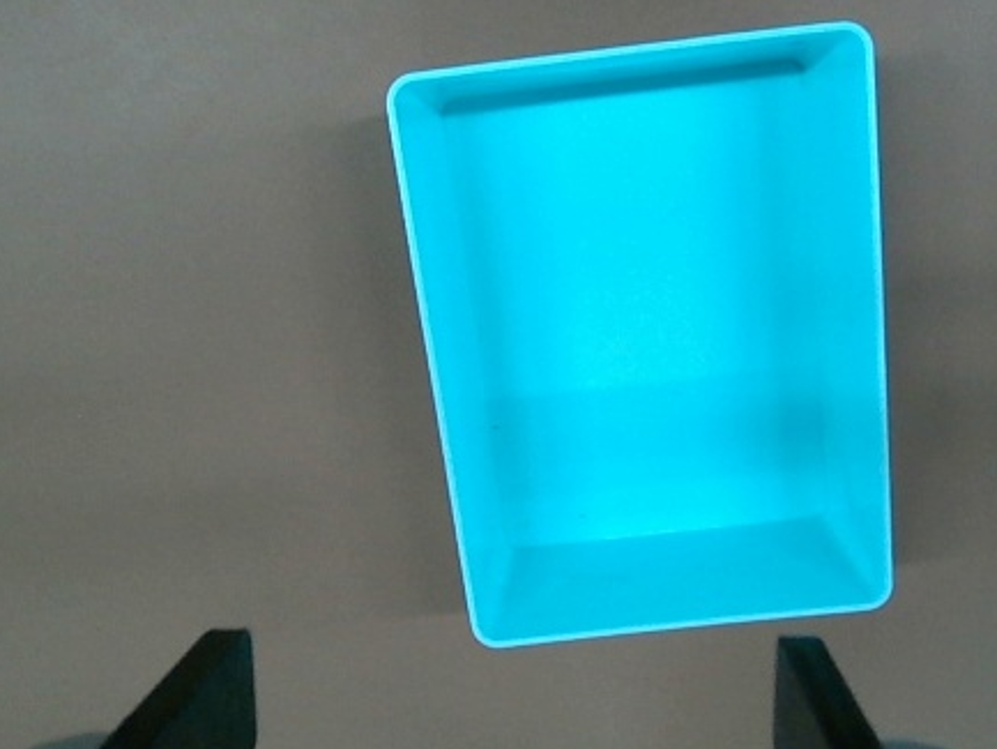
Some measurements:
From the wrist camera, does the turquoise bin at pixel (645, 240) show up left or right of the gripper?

Right, that's it.

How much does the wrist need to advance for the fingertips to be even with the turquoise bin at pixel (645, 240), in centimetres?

Approx. 39.3 cm.

